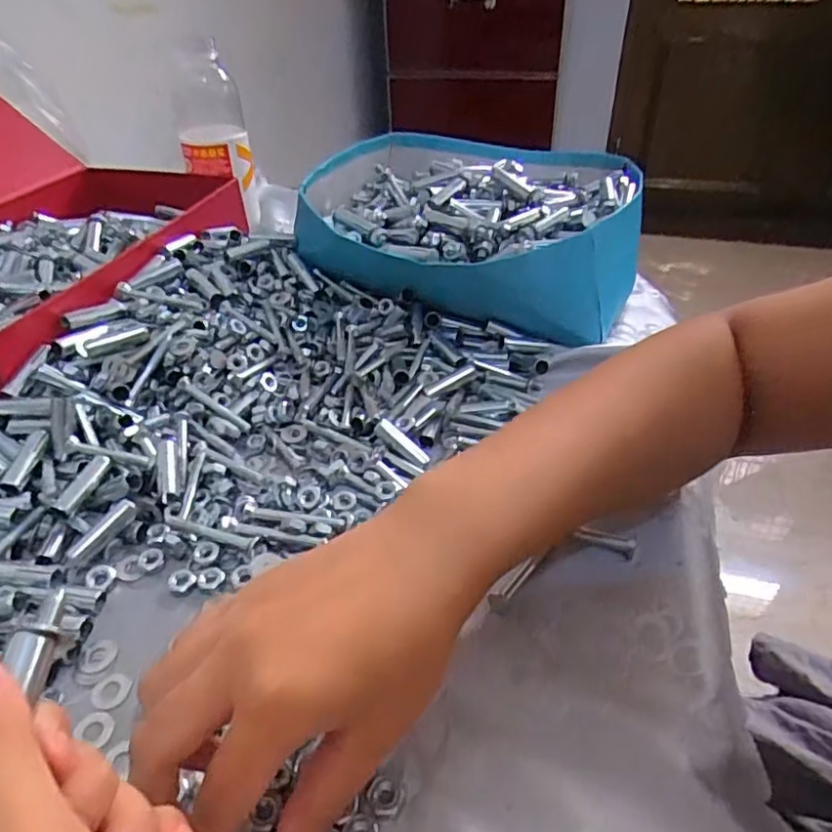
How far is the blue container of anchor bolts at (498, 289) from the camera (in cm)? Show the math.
Edges: (295, 218), (637, 254)
Actual size ≈ 30.7 cm
Size in pixels = √((637 - 295)² + (254 - 218)²) = 344 px
Focal length ≈ 620 px
Depth = focal length × actual size / size in pixels = 620 × 30.7 / 344 = 55.3 cm
